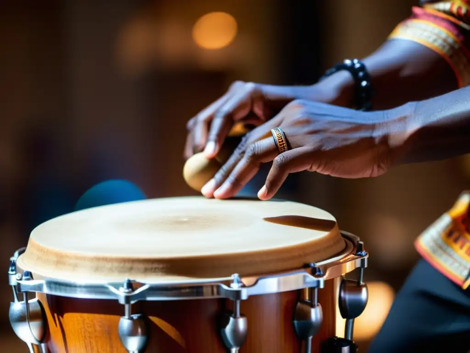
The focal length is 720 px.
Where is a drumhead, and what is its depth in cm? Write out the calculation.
Pixel: (181, 241)
Edges: (26, 248), (338, 231)
Size in pixels = √((338 - 26)² + (248 - 231)²) = 312 px
Real size ≈ 24.8 cm
Distance from the camera = focal length · real size / size in pixels = 720 · 24.8 / 312 = 57.2 cm
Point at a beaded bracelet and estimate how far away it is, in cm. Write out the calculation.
Pixel: (359, 80)
Edges: (344, 61), (371, 108)
Size in pixels = √((371 - 344)² + (108 - 61)²) = 54 px
Real size ≈ 6.0 cm
Distance from the camera = focal length · real size / size in pixels = 720 · 6.0 / 54 = 80.0 cm
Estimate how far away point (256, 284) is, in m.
0.531
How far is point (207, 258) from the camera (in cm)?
53.2
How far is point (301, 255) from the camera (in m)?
0.555
